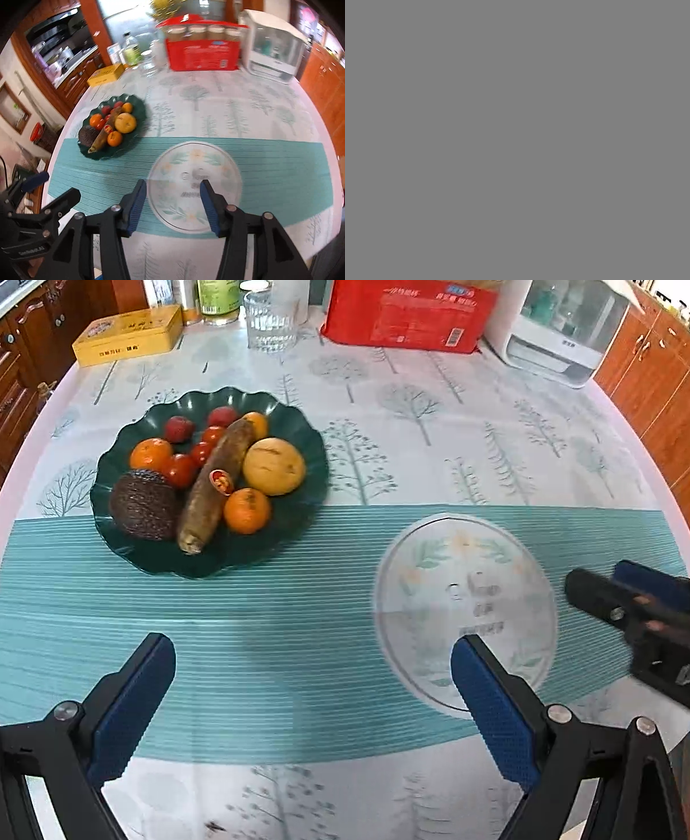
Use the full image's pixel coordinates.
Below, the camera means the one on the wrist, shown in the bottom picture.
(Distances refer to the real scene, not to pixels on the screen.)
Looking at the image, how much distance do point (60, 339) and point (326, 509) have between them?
184.1cm

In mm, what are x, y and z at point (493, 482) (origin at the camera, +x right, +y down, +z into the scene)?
(181, -91, 393)

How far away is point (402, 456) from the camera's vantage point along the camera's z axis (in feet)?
1.270

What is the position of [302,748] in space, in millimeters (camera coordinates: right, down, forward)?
(-29, 143, 239)

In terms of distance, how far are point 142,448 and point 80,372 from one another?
33.0 centimetres

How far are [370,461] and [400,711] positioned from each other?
0.839 feet

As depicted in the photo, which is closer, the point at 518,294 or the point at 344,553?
the point at 344,553

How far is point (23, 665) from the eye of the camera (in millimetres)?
214

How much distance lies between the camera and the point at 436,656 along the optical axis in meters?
0.288

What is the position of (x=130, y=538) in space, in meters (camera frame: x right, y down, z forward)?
(-0.185, -0.018, 0.264)

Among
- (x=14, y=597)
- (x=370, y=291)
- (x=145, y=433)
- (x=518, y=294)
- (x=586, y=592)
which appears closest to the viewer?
(x=586, y=592)

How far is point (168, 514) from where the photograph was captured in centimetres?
26.4

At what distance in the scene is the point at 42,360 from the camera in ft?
3.128

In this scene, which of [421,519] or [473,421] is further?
[473,421]

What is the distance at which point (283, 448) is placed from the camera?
295mm

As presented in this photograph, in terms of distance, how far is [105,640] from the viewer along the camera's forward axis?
0.804ft

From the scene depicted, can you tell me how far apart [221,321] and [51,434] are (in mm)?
344

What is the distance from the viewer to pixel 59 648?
0.231 m

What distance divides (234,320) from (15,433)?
1166mm

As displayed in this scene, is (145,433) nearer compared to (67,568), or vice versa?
(67,568)

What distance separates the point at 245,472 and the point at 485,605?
25.4cm

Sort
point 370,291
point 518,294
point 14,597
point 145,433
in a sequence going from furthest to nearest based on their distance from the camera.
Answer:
point 518,294 > point 370,291 > point 145,433 > point 14,597

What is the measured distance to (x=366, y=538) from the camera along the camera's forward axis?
331mm
